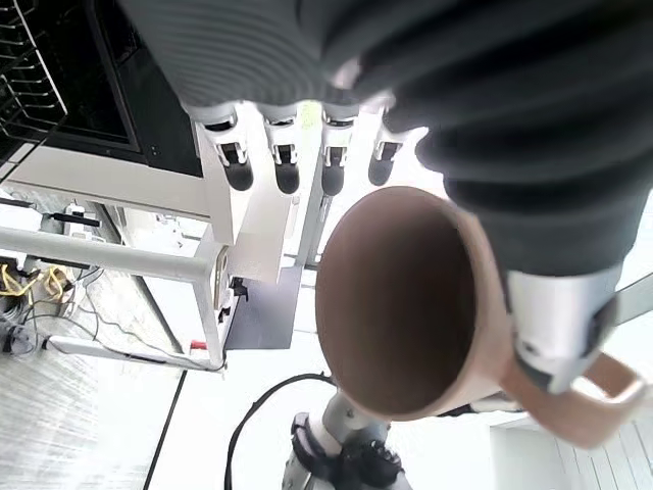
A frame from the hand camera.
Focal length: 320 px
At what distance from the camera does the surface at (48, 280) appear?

1147 millimetres

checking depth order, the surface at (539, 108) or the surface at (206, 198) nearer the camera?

the surface at (539, 108)

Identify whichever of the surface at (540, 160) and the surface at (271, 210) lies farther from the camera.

the surface at (271, 210)

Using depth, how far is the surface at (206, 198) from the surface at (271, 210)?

356 millimetres

